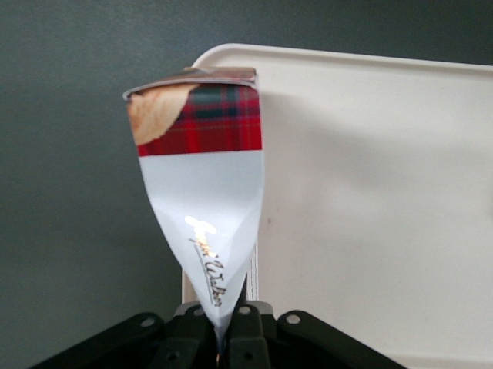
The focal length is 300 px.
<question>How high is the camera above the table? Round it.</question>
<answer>About 0.23 m</answer>
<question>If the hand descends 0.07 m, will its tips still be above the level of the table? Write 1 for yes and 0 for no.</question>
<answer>1</answer>
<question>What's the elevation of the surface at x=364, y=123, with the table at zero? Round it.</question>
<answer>About 0.00 m</answer>
